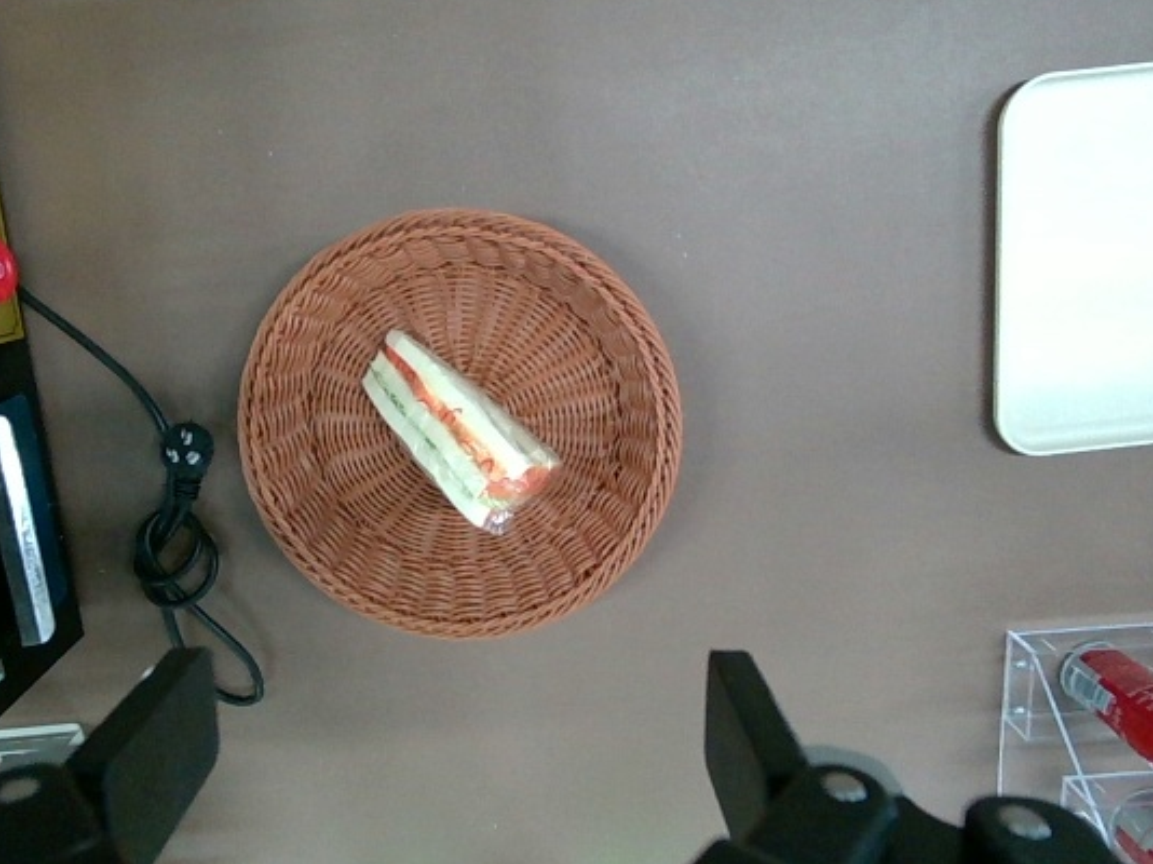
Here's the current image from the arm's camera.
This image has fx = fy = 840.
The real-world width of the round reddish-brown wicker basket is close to 29.0 cm.
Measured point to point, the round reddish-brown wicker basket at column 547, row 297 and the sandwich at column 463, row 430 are 12.3 cm apart.
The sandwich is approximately 5.8 cm in width.
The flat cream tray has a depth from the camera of 58.0 cm.
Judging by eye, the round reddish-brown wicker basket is 57.2 cm from the camera.
